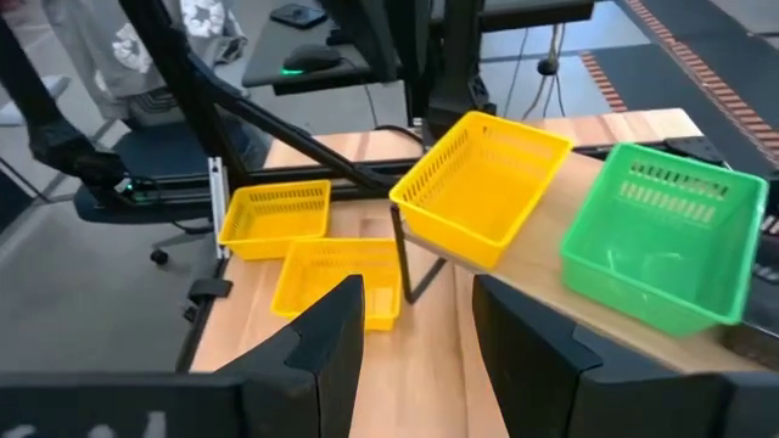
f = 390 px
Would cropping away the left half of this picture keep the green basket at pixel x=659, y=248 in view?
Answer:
yes
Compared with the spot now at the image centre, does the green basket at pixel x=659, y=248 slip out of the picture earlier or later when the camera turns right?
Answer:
later
